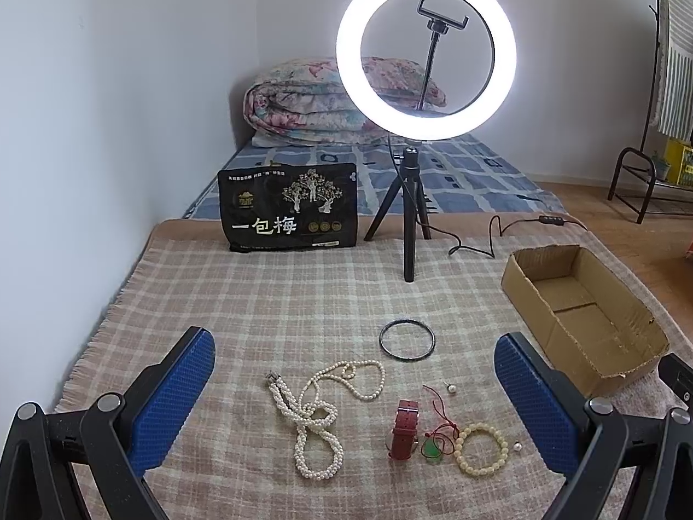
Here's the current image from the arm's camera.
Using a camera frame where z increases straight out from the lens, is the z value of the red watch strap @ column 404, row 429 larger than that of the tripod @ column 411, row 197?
no
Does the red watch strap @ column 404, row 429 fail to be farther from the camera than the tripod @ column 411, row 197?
yes
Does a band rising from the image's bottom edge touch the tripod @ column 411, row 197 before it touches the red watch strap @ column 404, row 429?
no
